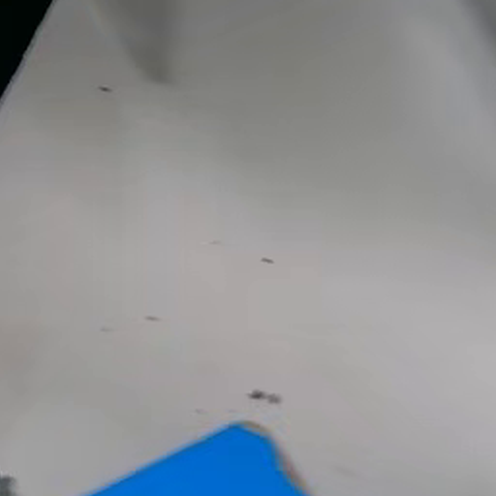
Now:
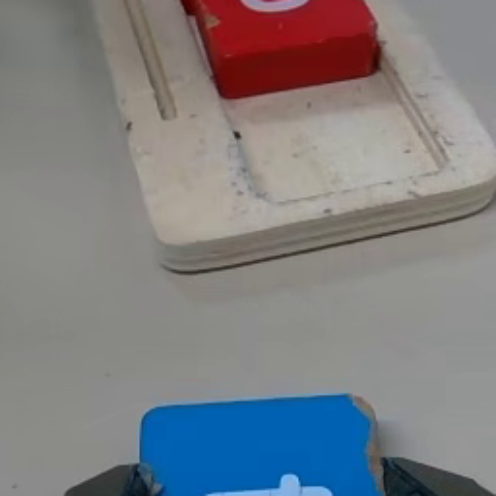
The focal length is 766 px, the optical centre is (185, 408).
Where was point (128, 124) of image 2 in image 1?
out of view
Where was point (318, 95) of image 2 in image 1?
out of view
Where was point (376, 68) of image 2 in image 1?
out of view
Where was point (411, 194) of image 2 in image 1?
out of view
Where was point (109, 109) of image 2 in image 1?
out of view
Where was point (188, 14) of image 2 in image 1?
out of view
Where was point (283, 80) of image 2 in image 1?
out of view
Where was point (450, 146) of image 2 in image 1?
out of view
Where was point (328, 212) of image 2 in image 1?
out of view
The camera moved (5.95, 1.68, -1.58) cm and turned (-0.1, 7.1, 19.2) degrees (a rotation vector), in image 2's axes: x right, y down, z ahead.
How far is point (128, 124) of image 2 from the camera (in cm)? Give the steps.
Match in image 1: out of view, so can't triangulate
Depth ≈ 14.1 cm
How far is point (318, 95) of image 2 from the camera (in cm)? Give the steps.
Match in image 1: out of view, so can't triangulate
Depth ≈ 14.6 cm
